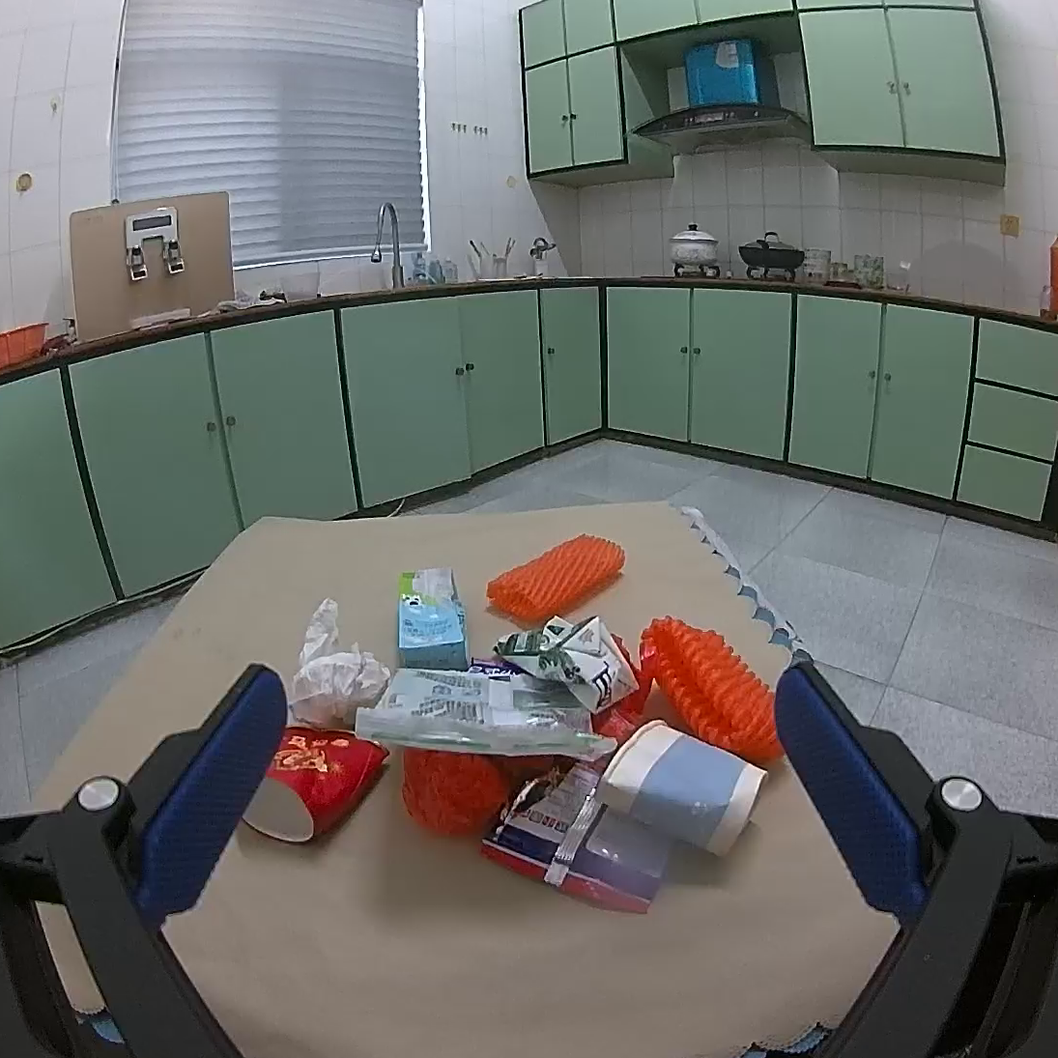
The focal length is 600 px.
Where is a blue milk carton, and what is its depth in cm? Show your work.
Position in the image: (432, 618)
Opposite edges: (397, 619), (465, 619)
Size in pixels = 465 − 397 = 68 px
Actual size ≈ 5.4 cm
Depth = focal length × actual size ÷ size in pixels = 600 × 5.4 ÷ 68 = 47.6 cm
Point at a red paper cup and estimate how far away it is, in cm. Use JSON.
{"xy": [316, 778], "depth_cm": 28.7}
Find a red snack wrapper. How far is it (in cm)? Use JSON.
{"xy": [577, 850], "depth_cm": 26.0}
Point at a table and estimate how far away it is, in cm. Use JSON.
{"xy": [355, 966], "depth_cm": 20.7}
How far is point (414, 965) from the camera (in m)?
0.21
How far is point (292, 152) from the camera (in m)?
1.88
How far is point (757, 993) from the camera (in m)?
0.18
